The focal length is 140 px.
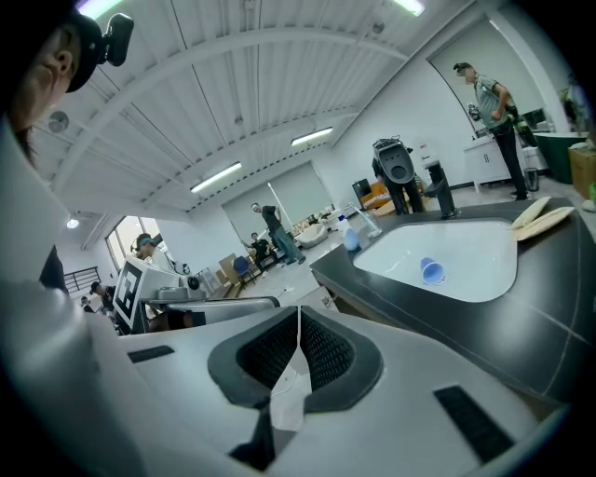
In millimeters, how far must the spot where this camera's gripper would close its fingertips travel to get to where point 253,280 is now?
3907

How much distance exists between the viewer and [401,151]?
3.839ft

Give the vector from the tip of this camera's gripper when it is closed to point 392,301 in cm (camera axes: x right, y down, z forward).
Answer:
(18.3, 6.6, 11.9)

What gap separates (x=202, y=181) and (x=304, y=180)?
3.23 metres

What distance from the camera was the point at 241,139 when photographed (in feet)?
7.71

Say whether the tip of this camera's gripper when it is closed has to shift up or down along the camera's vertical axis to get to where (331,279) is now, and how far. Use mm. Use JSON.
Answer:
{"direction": "down", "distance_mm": 79}

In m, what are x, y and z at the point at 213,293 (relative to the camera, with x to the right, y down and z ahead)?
(-2.408, 1.551, 3.505)

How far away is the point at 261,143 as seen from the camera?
285.1cm

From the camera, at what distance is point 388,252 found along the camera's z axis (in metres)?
0.41

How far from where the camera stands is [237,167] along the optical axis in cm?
266.1

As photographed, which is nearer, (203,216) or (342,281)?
(342,281)

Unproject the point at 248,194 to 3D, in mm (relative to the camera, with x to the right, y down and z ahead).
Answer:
(-1646, -1419, 4330)

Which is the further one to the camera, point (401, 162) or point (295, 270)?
point (295, 270)

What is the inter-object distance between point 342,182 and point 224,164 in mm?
3834

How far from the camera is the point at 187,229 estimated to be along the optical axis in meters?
3.78

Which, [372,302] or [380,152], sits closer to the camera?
[372,302]

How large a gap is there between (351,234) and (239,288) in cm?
375.4

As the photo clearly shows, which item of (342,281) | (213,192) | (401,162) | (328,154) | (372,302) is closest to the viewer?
(372,302)

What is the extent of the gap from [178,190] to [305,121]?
128.37 inches

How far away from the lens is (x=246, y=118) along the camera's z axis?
188.7 cm

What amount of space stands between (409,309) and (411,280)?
3.20 inches

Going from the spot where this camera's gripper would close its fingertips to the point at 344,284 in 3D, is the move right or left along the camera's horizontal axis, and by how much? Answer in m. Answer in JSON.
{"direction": "right", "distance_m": 0.130}

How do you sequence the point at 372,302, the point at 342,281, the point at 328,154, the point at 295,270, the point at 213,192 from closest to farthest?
the point at 372,302, the point at 342,281, the point at 295,270, the point at 213,192, the point at 328,154

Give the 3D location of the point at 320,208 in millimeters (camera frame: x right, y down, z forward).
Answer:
(760, -1046, 4861)

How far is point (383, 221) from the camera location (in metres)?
0.65

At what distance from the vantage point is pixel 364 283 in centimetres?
32.4

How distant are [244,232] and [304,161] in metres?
3.13
